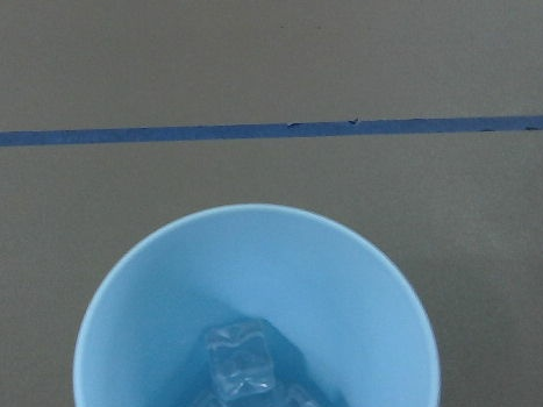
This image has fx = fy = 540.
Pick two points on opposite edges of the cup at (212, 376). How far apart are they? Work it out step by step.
Physical size ≈ 7.7 cm
Edge pixels: (73, 376), (438, 376)
Size in pixels = 438 - 73 = 365 px
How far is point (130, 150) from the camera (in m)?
0.26
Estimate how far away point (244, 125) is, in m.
0.27
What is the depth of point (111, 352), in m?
0.13
